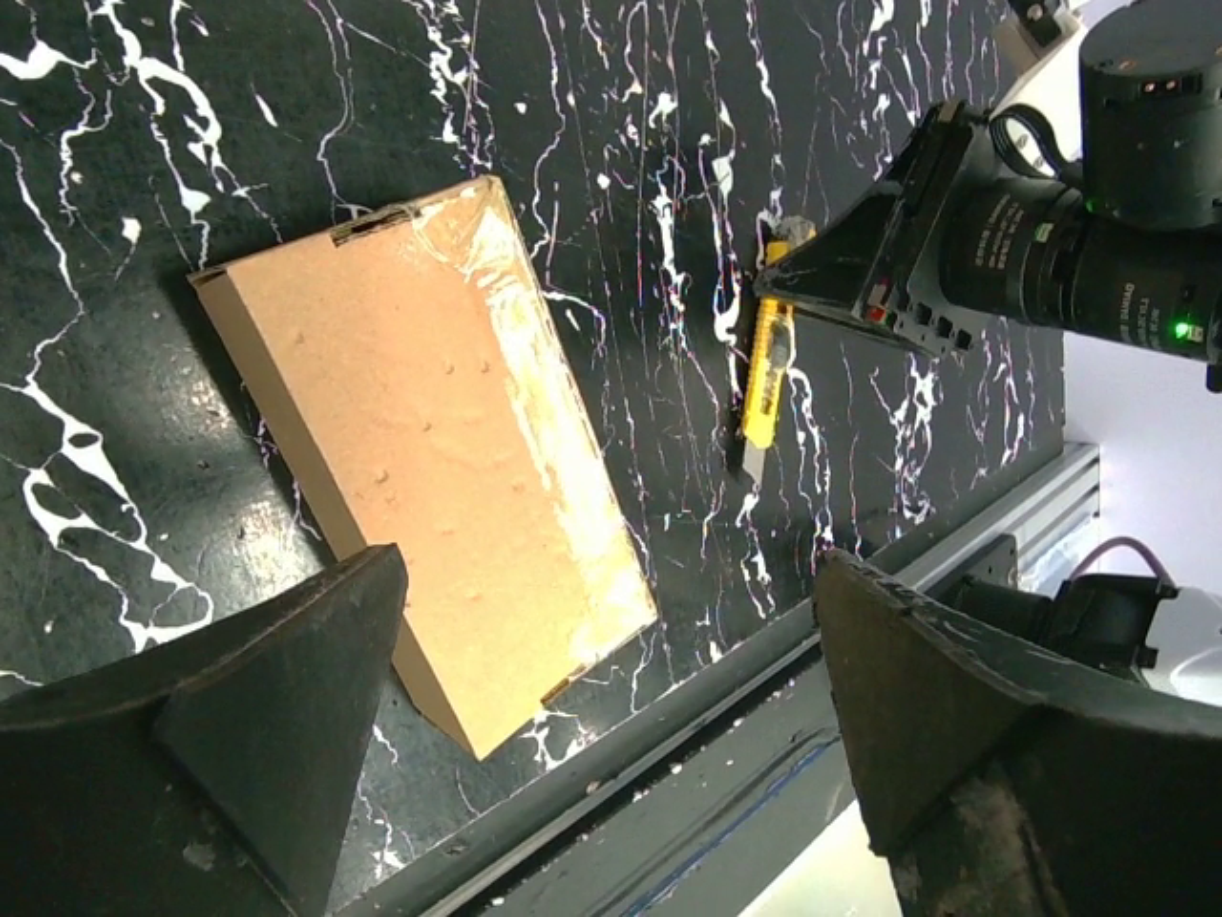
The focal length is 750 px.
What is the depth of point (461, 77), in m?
0.288
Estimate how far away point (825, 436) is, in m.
0.459
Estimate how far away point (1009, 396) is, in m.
0.614
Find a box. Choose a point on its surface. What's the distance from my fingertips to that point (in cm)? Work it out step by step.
Where the fingertips would meet: pixel (604, 562), depth ~ 14.9 cm
Box: pixel (392, 342), depth ~ 22.8 cm
Forward = object depth - fingertip depth = 22.8 - 14.9 = 7.9 cm
Right of the fingertips ~ -6.6 cm
Down from the fingertips ~ -5.7 cm
Total distance = sqrt(forward**2 + right**2 + down**2) = sqrt(7.9**2 + (-6.6)**2 + (-5.7)**2) = 11.8 cm
